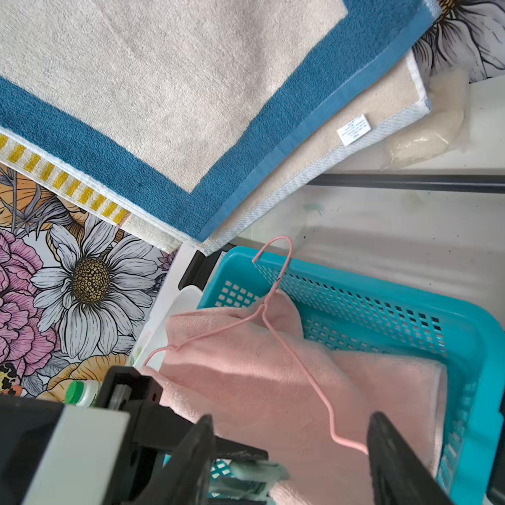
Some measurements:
the pink towel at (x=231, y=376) left/right of gripper: Left
claw tip to the basket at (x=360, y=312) distance: 24.0 centimeters
fingertip plane to the pink towel: 18.5 centimeters
